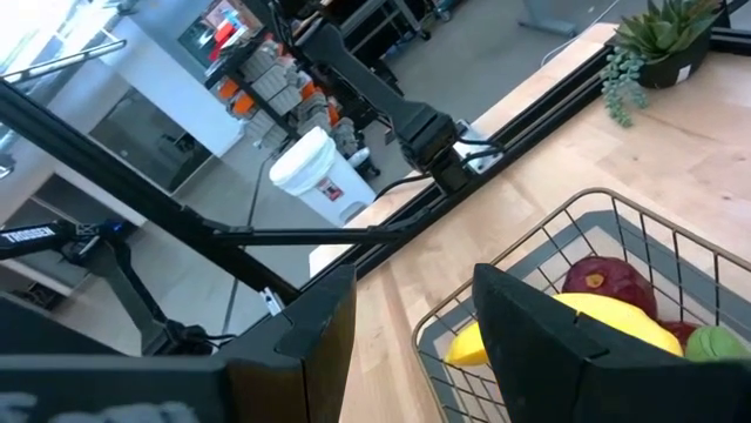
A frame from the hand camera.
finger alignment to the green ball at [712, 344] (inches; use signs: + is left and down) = [-7.5, +3.9]
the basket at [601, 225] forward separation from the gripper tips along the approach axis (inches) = 12.4
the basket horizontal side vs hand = right
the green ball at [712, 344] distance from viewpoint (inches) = 8.9
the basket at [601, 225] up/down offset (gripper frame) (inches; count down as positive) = +4.4
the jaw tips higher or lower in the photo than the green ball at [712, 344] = higher
